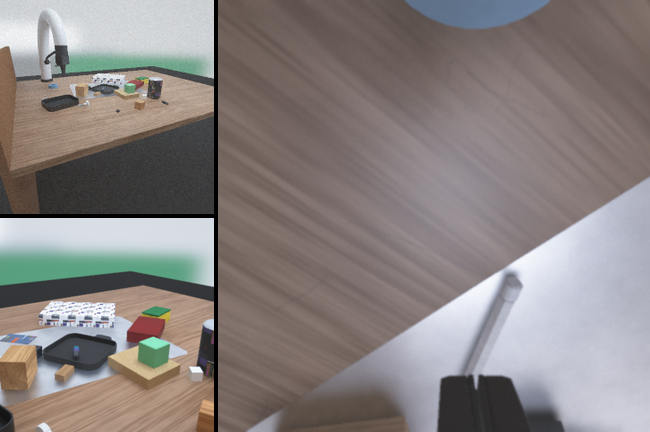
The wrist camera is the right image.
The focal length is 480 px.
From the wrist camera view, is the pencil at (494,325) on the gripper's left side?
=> no
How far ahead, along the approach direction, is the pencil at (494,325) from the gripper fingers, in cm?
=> 7.3
